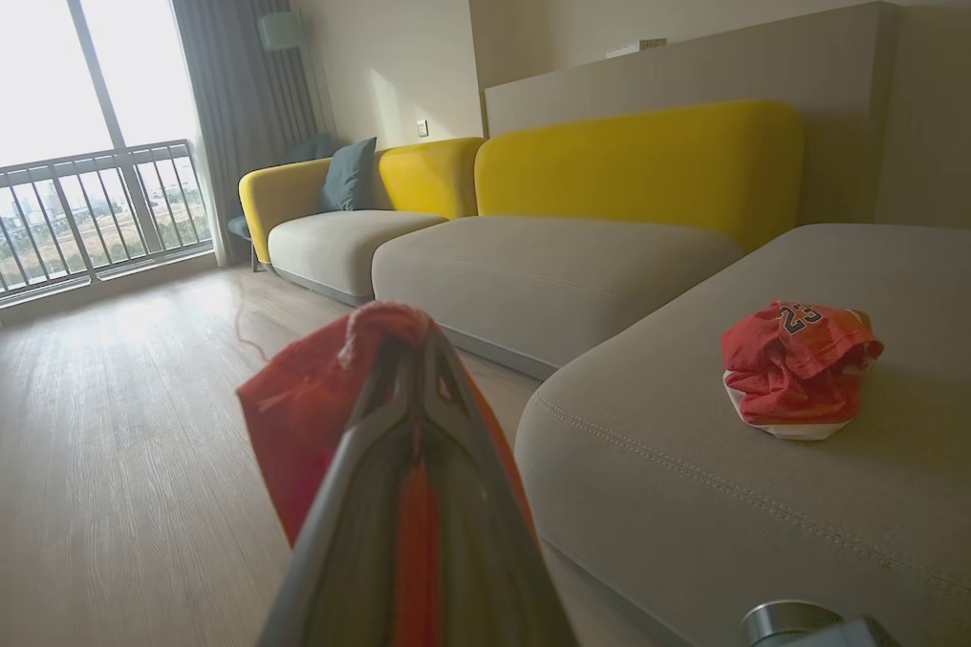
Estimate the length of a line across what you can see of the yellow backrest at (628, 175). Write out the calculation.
Actual span ≈ 112.7 cm
Opposite edges: (475, 175), (800, 175)
Span in the image = 800 - 475 = 325 px
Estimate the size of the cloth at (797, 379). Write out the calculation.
Actual span ≈ 13.7 cm
Opposite edges: (790, 438), (807, 305)
Span in the image = sqrt((807 - 790)^2 + (438 - 305)^2) = 134 px
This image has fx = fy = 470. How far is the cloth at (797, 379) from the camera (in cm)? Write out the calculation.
Distance from the camera = focal length * actual span / span in the image = 470 * 13.7 / 134 = 48.1 cm
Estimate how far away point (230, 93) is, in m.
3.270
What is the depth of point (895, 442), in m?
0.432
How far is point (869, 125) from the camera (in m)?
1.165
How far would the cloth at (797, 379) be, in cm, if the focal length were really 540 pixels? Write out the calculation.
Distance from the camera = focal length * actual span / span in the image = 540 * 13.7 / 134 = 55.2 cm
